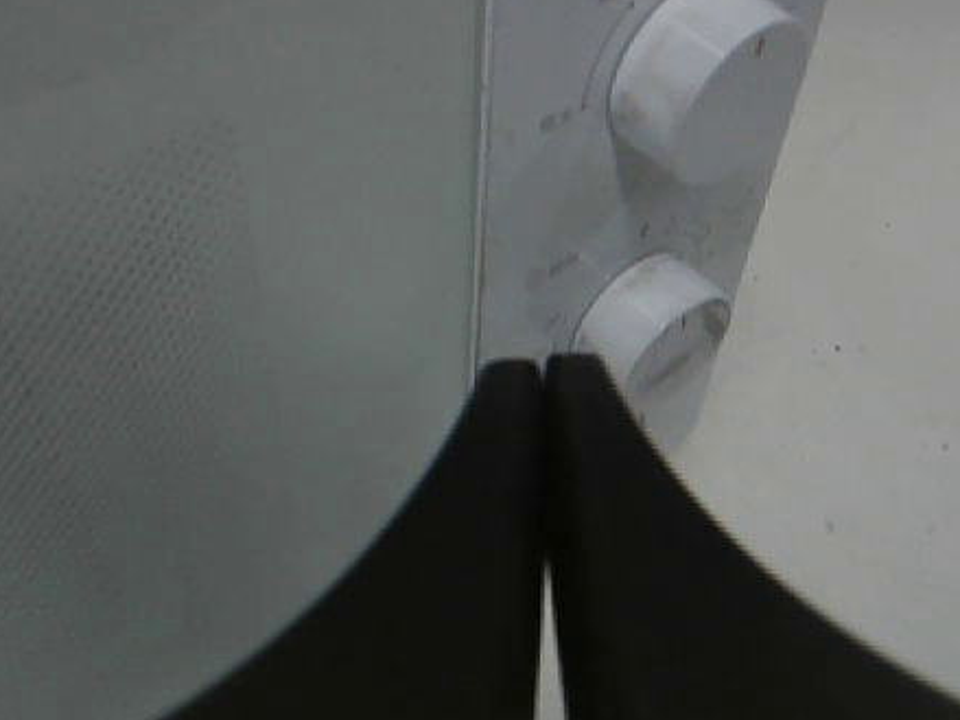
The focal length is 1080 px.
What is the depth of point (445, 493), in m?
0.089
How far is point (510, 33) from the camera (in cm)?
16.8
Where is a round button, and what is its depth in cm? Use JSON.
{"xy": [709, 73], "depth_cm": 18.6}
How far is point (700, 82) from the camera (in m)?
0.186
